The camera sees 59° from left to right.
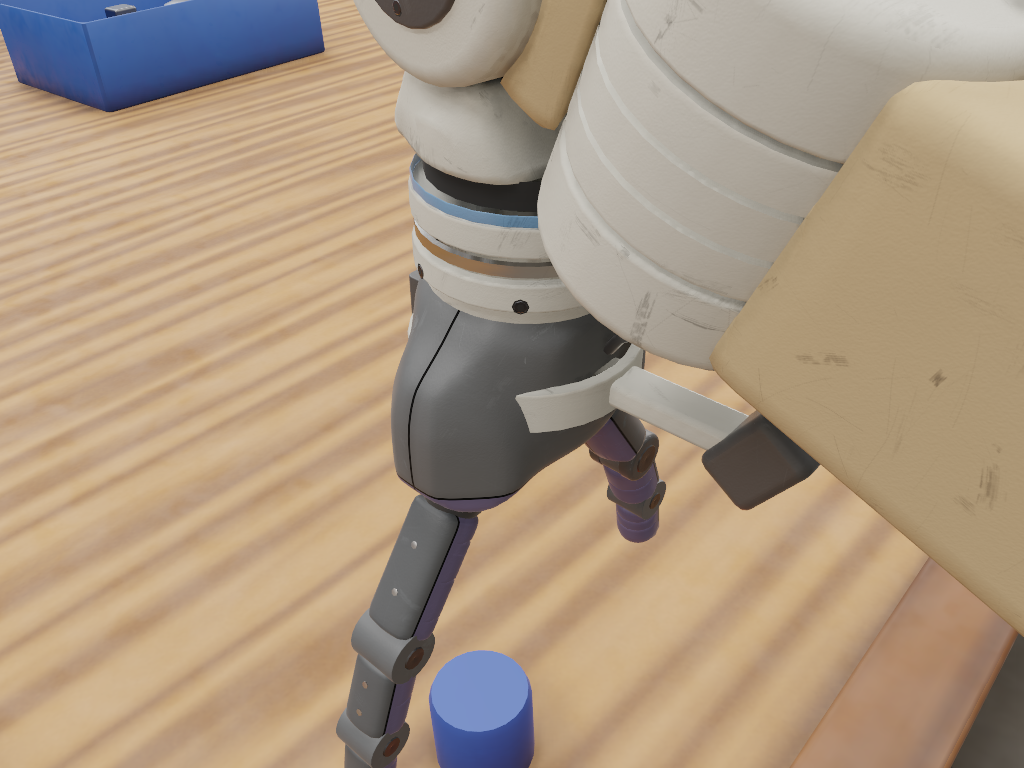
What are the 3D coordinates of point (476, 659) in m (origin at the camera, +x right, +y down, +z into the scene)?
(-0.021, 0.164, 0.538)

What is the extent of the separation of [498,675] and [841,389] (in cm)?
42.5

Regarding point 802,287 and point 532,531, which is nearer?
point 802,287

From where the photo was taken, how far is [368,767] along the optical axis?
10.77 inches

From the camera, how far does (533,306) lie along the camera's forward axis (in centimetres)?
21.3

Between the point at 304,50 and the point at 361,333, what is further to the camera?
the point at 304,50

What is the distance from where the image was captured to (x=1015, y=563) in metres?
0.13

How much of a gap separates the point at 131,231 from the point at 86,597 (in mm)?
694

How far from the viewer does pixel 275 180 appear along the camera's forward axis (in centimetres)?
135.9

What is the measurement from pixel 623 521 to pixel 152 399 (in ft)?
2.14

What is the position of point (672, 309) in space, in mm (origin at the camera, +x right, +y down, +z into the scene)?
(29, -13, 161)

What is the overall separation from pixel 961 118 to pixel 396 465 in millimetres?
166

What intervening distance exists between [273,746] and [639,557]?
0.940 feet

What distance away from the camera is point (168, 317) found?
1.02m

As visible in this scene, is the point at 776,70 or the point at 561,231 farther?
the point at 561,231

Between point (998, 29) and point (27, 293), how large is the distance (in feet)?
3.81

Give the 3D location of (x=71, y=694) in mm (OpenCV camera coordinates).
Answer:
(-291, 205, 597)

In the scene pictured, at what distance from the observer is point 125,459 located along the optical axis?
31.69 inches

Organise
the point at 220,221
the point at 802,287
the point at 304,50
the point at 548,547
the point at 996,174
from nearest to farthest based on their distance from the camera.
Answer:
the point at 996,174 → the point at 802,287 → the point at 548,547 → the point at 220,221 → the point at 304,50

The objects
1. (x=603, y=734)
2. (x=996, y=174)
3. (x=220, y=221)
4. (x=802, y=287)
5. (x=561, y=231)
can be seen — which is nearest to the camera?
(x=996, y=174)

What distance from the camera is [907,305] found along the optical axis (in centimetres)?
12.8

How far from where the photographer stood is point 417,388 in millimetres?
226

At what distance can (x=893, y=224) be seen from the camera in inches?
4.90
